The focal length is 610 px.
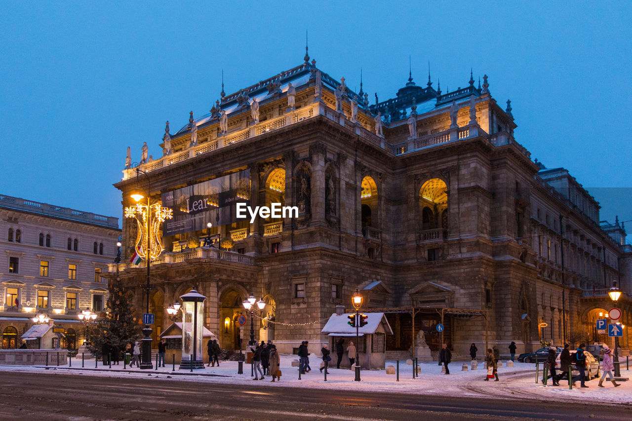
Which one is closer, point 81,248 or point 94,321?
point 94,321

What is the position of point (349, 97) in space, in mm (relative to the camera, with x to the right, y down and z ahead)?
(3035, -10297, 55531)

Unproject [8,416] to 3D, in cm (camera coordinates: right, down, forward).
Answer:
(-691, 463, 1370)

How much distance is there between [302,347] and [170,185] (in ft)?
98.1

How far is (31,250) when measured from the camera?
65312 millimetres

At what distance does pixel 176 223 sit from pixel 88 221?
25.9 metres

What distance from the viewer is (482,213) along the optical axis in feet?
154

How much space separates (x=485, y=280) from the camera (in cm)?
4575

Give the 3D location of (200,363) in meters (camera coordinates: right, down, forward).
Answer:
(-6.14, 8.16, 32.50)

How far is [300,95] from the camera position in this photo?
50.8 metres

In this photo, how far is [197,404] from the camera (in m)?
16.0

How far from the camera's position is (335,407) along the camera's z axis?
15.8 meters

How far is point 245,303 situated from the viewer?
32.1m

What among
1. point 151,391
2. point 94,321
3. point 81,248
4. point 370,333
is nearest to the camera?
point 151,391

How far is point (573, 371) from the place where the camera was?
23672 millimetres

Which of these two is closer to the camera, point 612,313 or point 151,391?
point 151,391

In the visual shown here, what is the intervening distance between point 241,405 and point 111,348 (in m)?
24.5

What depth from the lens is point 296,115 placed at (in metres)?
46.1

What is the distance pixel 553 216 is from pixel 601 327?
39.4 m

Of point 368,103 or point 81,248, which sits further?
point 81,248

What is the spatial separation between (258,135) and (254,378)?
2487 cm

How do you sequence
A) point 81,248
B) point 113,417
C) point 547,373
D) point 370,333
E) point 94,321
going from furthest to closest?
1. point 81,248
2. point 94,321
3. point 370,333
4. point 547,373
5. point 113,417

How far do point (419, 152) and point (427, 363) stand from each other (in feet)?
58.8
